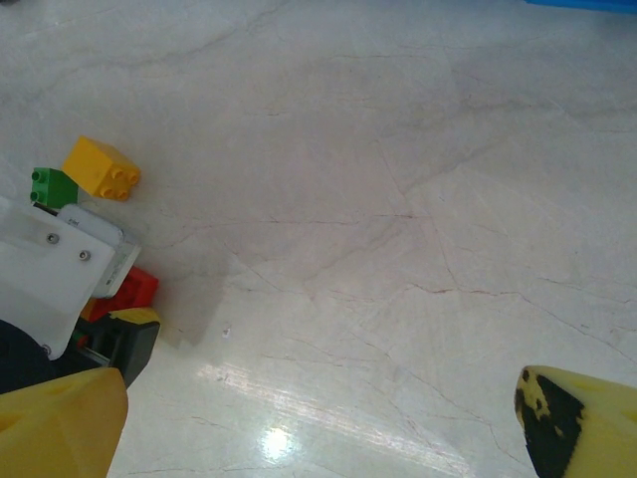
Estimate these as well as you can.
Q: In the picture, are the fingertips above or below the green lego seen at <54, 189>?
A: below
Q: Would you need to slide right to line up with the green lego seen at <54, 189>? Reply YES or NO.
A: NO
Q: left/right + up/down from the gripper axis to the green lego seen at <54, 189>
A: 211mm left and 29mm down
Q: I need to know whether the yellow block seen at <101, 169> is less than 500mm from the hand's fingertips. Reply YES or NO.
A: YES
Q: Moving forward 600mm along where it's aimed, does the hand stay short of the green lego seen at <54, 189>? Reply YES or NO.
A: NO
